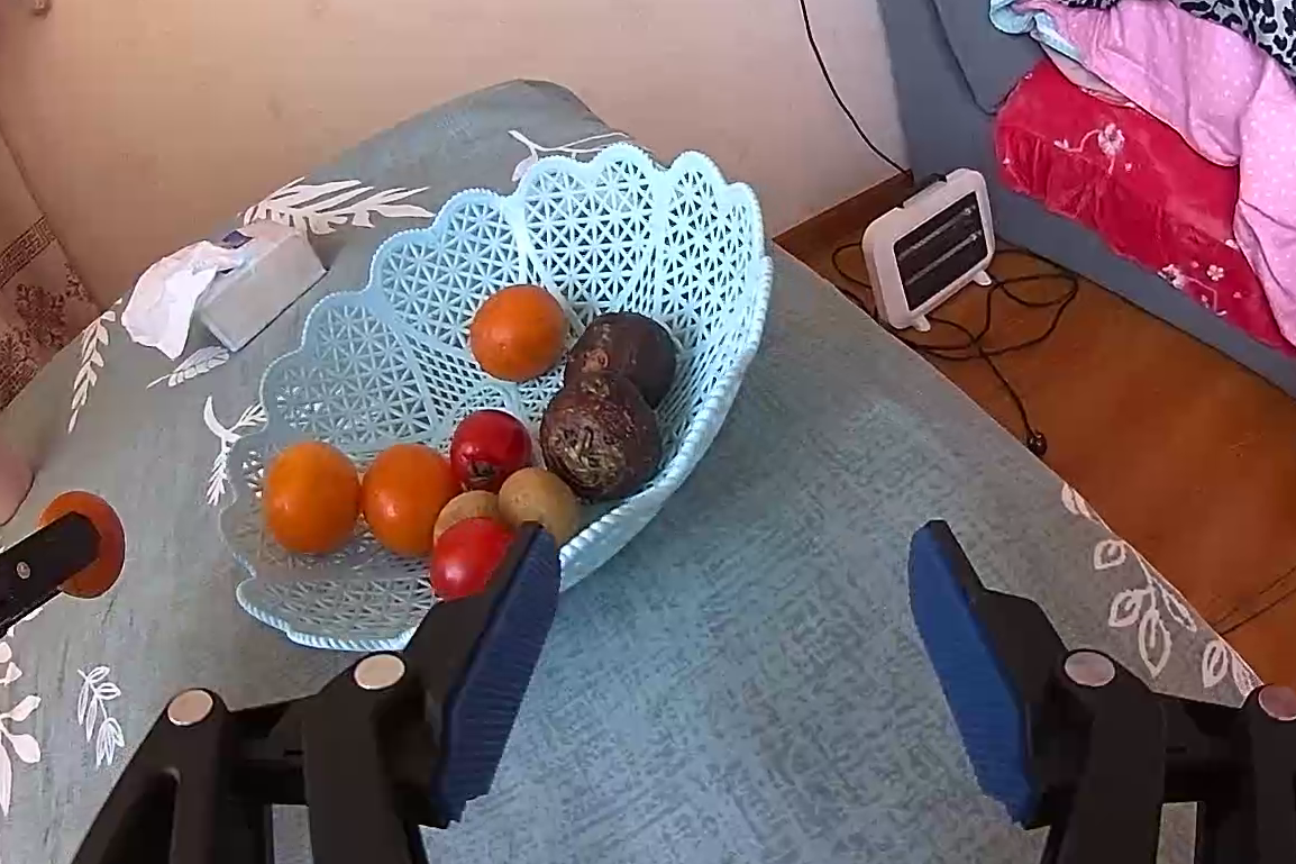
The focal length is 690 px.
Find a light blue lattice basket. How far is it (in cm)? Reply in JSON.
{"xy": [620, 230], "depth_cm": 27.6}
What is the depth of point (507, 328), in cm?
25.1
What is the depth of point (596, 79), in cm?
118.8
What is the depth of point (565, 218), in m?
0.29
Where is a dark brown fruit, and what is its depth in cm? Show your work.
Pixel: (601, 433)
Endpoints: (554, 471), (646, 403)
Size in pixels = √((646 − 554)² + (471 − 403)²) = 114 px
True size ≈ 3.5 cm
Distance from the camera = focal length × true size ÷ size in pixels = 690 × 3.5 ÷ 114 = 21.2 cm
